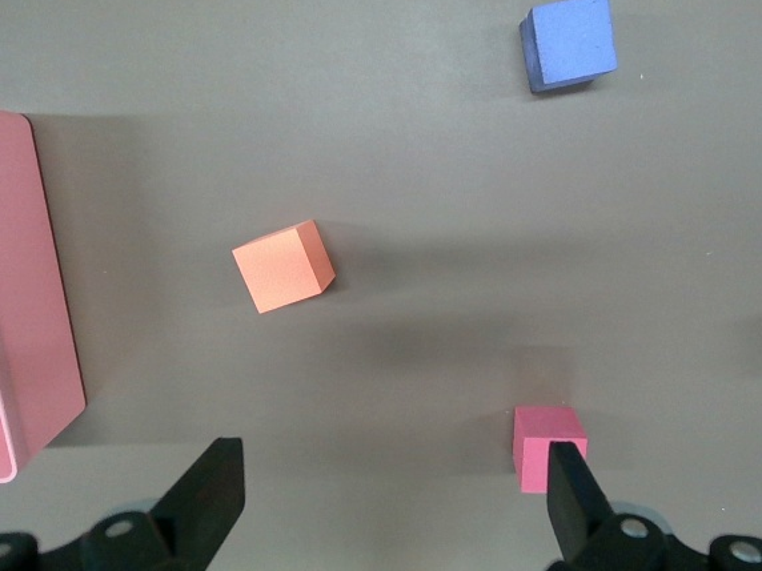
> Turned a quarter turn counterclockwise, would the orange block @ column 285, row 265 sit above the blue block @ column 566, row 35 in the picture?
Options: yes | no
no
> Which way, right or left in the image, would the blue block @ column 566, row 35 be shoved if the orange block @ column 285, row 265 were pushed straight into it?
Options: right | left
right
